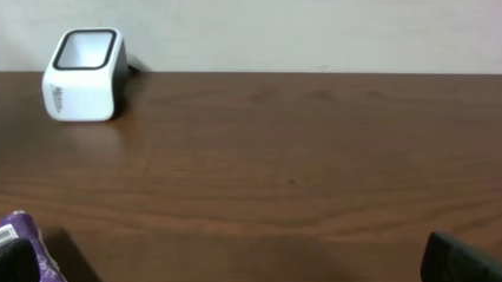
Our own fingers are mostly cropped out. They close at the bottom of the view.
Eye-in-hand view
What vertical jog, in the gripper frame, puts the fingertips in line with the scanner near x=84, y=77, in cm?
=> The gripper should go 5.8 centimeters down.
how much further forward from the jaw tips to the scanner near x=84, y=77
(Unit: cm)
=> 37.1 centimeters in the pointing direction.
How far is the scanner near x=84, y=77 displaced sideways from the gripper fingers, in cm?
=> Roughly 17.0 centimeters left for the scanner near x=84, y=77.
